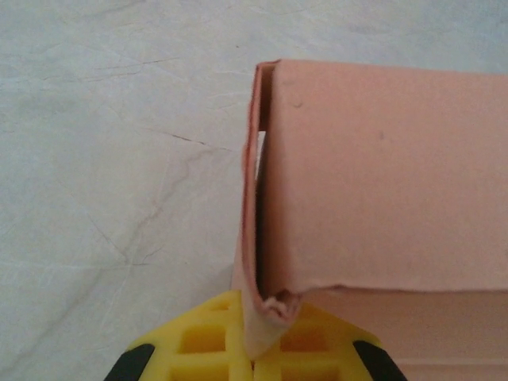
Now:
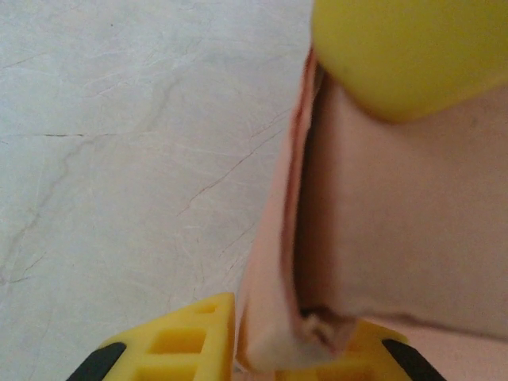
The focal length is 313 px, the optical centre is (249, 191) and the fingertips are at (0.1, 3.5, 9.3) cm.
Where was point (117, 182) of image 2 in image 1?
[230, 197]
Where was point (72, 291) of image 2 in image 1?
[184, 287]
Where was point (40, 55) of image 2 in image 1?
[174, 59]
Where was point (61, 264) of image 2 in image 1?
[176, 260]
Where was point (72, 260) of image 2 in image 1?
[186, 259]
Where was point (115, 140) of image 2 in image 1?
[231, 155]
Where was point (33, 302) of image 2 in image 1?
[150, 288]
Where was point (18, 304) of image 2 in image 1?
[138, 285]
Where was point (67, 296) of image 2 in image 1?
[179, 291]
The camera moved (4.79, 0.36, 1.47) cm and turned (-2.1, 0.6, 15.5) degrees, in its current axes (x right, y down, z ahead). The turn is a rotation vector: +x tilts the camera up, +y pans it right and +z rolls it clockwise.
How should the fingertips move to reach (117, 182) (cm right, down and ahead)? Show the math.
Same point in image 1: (230, 197)
Lens distortion: small
Without the rotation = (230, 197) rotated by (2.1, -0.6, -15.5) degrees = (228, 191)
Disparity in x = 228 - 117 = 111 px
Pixels from centre = 228 - 249 = -21 px
Depth = (focal length * move right - pixels from centre * move ahead) / disparity = (313 * 4.79 - (-21) * 1.47) / 111 = (1499.27 - (-30.87)) / 111 = 1530.14 / 111 = 13.8 cm
Right of the camera = (x - centre x) * depth / focal length = (117 - 249) * 13.8 / 313 = -5.8 cm
Down from the camera = (y - centre y) * depth / focal length = (182 - 191) * 13.8 / 313 = -0.4 cm
From the fingertips = (right, down, depth) - fingertips = (-5.8, -0.4, 13.8) - (0.1, 3.5, 9.3) = (-5.9, -3.9, 4.5) cm
Would closing now pinch that exact spot? no
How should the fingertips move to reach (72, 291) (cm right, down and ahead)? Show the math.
Same point in image 1: (184, 287)
Lens distortion: small
Without the rotation = (184, 287) rotated by (2.1, -0.6, -15.5) degrees = (208, 289)
Disparity in x = 208 - 72 = 136 px
Pixels from centre = 208 - 249 = -41 px
Depth = (focal length * move right - pixels from centre * move ahead) / disparity = (313 * 4.79 - (-41) * 1.47) / 136 = (1499.27 - (-60.27)) / 136 = 1559.54 / 136 = 11.5 cm
Right of the camera = (x - centre x) * depth / focal length = (72 - 249) * 11.5 / 313 = -6.5 cm
Down from the camera = (y - centre y) * depth / focal length = (291 - 191) * 11.5 / 313 = 3.7 cm
From the fingertips = (right, down, depth) - fingertips = (-6.5, 3.7, 11.5) - (0.1, 3.5, 9.3) = (-6.6, 0.2, 2.2) cm
Would closing now pinch that exact spot? no
